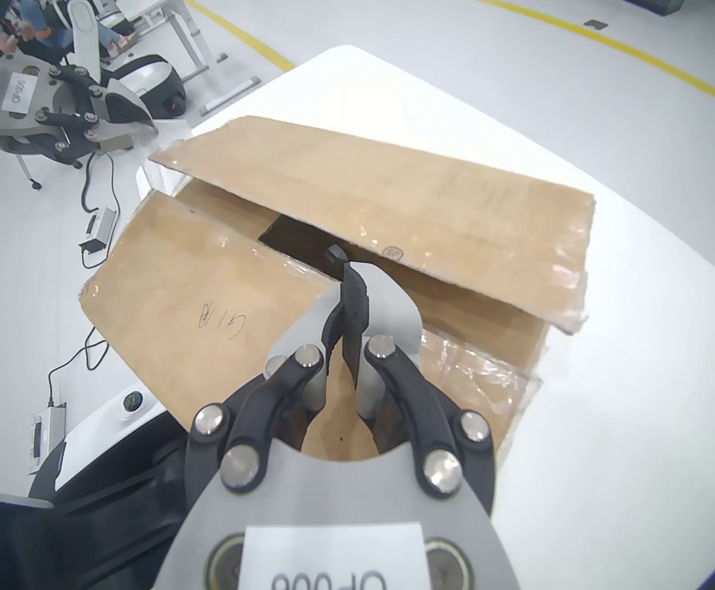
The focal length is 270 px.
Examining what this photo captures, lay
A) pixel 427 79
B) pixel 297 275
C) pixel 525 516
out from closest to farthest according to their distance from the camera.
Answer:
pixel 297 275 < pixel 525 516 < pixel 427 79

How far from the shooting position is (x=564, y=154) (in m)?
1.063

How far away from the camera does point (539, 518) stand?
0.211 metres

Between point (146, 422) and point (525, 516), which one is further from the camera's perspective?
point (146, 422)

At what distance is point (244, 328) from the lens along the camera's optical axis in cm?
16.1

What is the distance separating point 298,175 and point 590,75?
6.409 ft

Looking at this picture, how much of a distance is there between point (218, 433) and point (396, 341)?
59 mm

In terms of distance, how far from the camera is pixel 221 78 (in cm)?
198.4

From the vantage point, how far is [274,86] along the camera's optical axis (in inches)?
23.84

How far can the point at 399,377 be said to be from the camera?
0.251ft

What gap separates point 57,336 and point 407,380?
1901 millimetres

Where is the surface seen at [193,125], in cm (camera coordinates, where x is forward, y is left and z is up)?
(177.6, 102.3, 110.5)

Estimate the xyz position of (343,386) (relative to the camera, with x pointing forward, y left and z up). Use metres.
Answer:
(0.128, 0.000, -0.048)

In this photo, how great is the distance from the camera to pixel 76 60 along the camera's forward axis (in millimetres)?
1476

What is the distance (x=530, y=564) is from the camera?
0.199m

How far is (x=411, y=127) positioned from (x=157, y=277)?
443 millimetres

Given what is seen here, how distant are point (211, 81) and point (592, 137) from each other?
249.8 cm

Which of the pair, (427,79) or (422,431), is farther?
(427,79)

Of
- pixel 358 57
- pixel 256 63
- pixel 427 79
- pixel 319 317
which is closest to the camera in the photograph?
pixel 319 317

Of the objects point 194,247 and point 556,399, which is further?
point 556,399

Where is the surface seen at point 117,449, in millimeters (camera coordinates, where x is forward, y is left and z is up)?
(604, 533, -382)

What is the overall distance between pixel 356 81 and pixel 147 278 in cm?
57.0

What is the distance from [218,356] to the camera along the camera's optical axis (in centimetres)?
16.0
